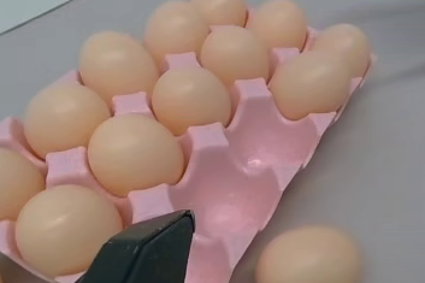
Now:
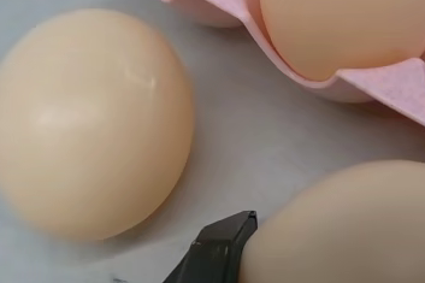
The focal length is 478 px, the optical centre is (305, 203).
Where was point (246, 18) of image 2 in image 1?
[8, 252]
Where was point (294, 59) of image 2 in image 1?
[36, 271]
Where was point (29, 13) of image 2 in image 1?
out of view
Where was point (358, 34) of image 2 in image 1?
[59, 263]
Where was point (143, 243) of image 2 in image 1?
out of view
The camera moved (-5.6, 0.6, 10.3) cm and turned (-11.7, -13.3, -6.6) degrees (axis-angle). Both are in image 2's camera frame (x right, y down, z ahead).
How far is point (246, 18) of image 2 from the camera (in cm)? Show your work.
Match in image 1: (8, 252)
Lens distortion: too large to triangulate
Estimated depth ~ 9.4 cm
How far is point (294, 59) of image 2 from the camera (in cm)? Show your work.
Match in image 1: (36, 271)
Lens distortion: small
Corrected for the turn = (36, 271) rotated by (11.7, 13.3, 6.6) degrees = (168, 149)
Disparity in x = 168 - 294 = -126 px
Pixels from centre = 168 - 305 = -137 px
Depth = (focal length * move right - pixels from centre * move ahead) / disparity = (478 * (-5.6) - (-137) * 10.3) / (-126) = (-2676.8 - (-1411.1)) / (-126) = -1265.7 / (-126) = 10.0 cm
